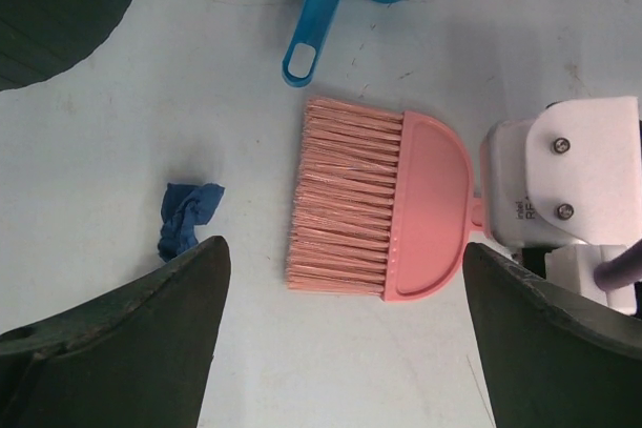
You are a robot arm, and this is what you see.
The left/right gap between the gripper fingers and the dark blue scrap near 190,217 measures 3.4 inches left.
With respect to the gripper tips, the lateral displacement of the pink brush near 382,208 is 0.9 inches right.
